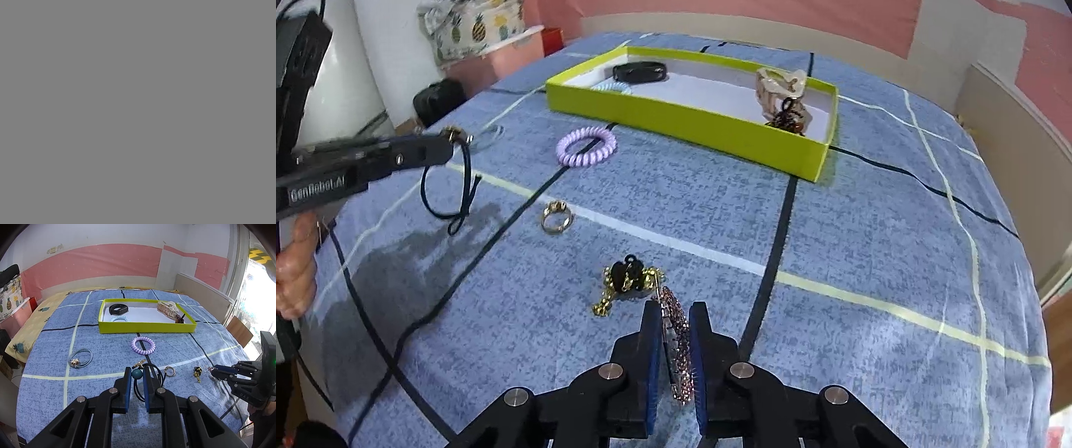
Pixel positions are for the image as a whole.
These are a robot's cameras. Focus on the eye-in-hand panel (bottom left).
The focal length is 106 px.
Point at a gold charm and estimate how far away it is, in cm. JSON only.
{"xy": [74, 361], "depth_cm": 16.9}
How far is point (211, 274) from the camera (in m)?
0.734
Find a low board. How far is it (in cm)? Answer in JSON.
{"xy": [203, 288], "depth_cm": 86.1}
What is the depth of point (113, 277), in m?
1.184
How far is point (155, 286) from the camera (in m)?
1.369
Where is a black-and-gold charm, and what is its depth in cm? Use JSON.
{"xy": [197, 373], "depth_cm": 18.8}
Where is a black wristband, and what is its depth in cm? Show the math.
Pixel: (118, 309)
Endpoints: (108, 310), (128, 308)
Apparent size = √((128 - 108)² + (310 - 308)²) = 20 px
True size ≈ 6.3 cm
Distance = focal length · true size / apparent size = 106 · 6.3 / 20 = 33.4 cm
